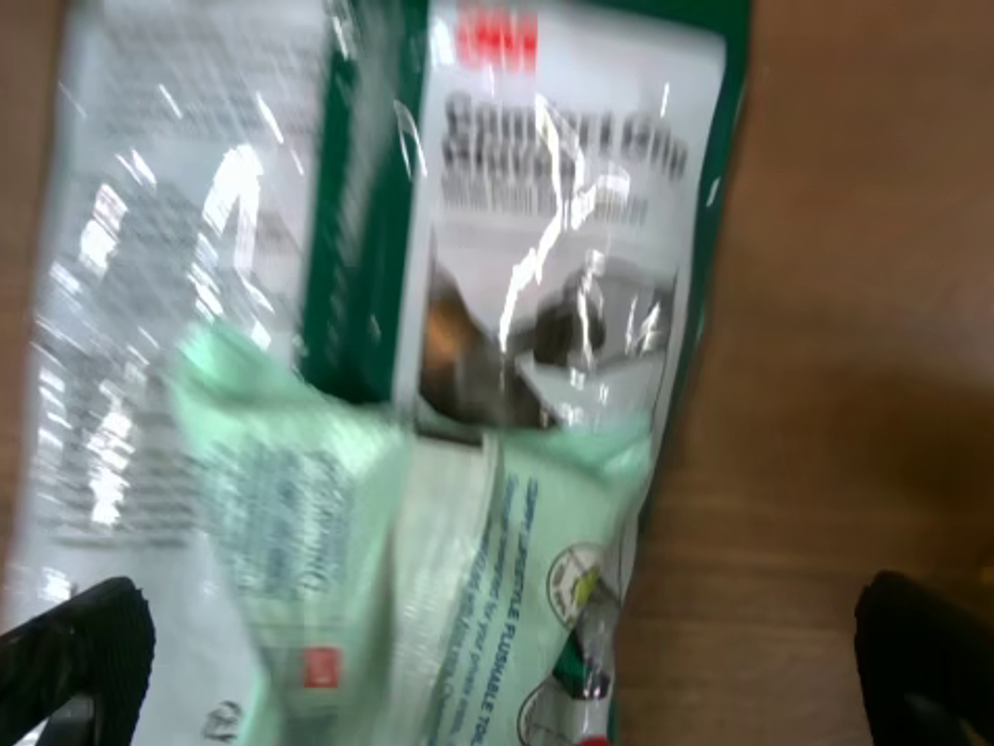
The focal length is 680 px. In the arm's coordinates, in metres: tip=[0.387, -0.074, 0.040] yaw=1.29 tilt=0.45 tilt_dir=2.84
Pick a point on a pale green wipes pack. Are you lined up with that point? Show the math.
Pale green wipes pack: pixel (413, 544)
Spot straight below the gripper: (500, 528)
Offset right in the image ≈ -0.013 m
Offset up in the image ≈ 0.007 m, after correcting for the viewing angle (in raw pixels, the point is below the landing spot)
Image right, in the arm's axes = (cos(yaw), sin(yaw)) = (cos(1.29), sin(1.29)) = (0.277, 0.961)
Image up, in the arm's axes = (-sin(yaw), cos(yaw)) = (-0.961, 0.277)
Move = offset right * image right + offset up * image up = -0.013 * (0.277, 0.961) + 0.007 * (-0.961, 0.277) = (-0.010, -0.011) m
Goal = tip + move = (0.387, -0.074) + (-0.010, -0.011) = (0.377, -0.085) m
Distance to move = sqrt((-0.010)^2 + (-0.011)^2) = 0.015 m
Lined up (within 0.02 m)? 0.015 < 0.02, so yes
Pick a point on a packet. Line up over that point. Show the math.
Packet: pixel (192, 76)
Spot straight below the gripper: (500, 528)
Offset right in the image ≈ -0.062 m
Offset up in the image ≈ 0.092 m
Image right, in the arm's axes = (cos(yaw), sin(yaw)) = (cos(1.29), sin(1.29)) = (0.277, 0.961)
Image up, in the arm's axes = (-sin(yaw), cos(yaw)) = (-0.961, 0.277)
Move = offset right * image right + offset up * image up = -0.062 * (0.277, 0.961) + 0.092 * (-0.961, 0.277) = (-0.106, -0.034) m
Goal = tip + move = (0.387, -0.074) + (-0.106, -0.034) = (0.281, -0.108) m
Distance to move = sqrt((-0.106)^2 + (-0.034)^2) = 0.111 m
Already lined up (within 0.02 m)? 0.111 >= 0.02, so no
